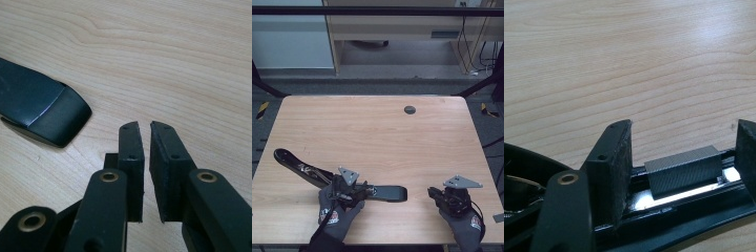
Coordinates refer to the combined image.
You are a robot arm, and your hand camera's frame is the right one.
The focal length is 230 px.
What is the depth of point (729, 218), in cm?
11.9
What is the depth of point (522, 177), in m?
0.092
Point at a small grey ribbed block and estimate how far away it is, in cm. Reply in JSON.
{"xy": [684, 171], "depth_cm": 10.5}
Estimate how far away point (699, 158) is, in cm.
10.5
